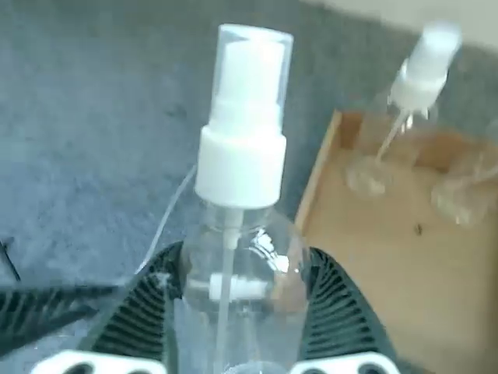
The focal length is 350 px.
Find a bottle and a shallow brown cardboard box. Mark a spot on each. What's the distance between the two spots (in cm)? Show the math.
Bottle: at (401, 116), depth ~ 19.1 cm
Shallow brown cardboard box: at (429, 282), depth ~ 23.6 cm
Gap across the image ~ 10.9 cm
Depth gap = 23.6 - 19.1 = 4.5 cm
Total distance = sqrt(gap across the image**2 + depth gap**2) = sqrt(10.9**2 + 4.5**2) = 11.8 cm
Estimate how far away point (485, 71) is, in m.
0.321
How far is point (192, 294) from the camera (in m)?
0.099
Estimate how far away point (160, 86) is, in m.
0.340
